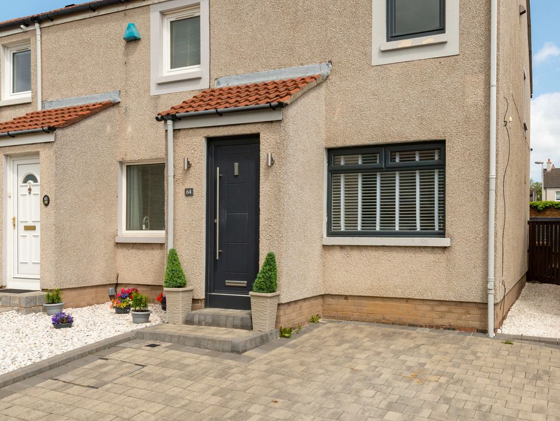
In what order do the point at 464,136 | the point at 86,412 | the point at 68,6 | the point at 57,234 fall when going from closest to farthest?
the point at 86,412
the point at 464,136
the point at 57,234
the point at 68,6

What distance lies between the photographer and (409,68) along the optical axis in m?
7.84

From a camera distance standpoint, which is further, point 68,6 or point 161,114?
point 68,6

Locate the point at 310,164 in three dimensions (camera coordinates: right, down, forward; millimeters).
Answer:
(508, -738, 8097)

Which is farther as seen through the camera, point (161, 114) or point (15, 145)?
point (15, 145)

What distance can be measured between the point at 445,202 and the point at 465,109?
4.68 feet

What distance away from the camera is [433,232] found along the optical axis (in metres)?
7.77

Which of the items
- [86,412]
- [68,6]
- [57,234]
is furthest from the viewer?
[68,6]

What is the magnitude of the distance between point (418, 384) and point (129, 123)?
25.4 ft

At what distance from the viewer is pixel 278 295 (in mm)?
7216

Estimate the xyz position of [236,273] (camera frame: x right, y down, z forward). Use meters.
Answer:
(-0.64, 0.95, 7.84)

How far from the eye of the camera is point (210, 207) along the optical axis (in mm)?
8029

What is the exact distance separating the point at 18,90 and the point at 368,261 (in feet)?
31.2

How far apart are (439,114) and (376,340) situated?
3491 millimetres

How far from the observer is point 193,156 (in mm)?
8197

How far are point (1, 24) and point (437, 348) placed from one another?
11.8m

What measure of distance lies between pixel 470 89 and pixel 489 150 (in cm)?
98

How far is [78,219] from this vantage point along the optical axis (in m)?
9.70

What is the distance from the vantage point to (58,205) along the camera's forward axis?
30.8ft

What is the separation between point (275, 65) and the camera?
29.3 ft

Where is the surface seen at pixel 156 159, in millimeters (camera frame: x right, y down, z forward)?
(-2373, -1008, 10119)

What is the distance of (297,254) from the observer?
7.68 metres

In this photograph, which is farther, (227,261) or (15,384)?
(227,261)
